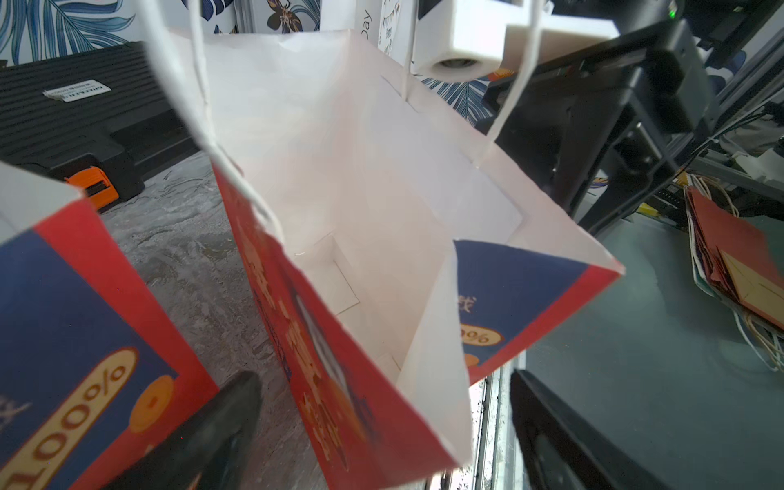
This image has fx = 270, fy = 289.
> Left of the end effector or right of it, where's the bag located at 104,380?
Left
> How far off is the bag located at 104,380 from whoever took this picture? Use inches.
3.9 in
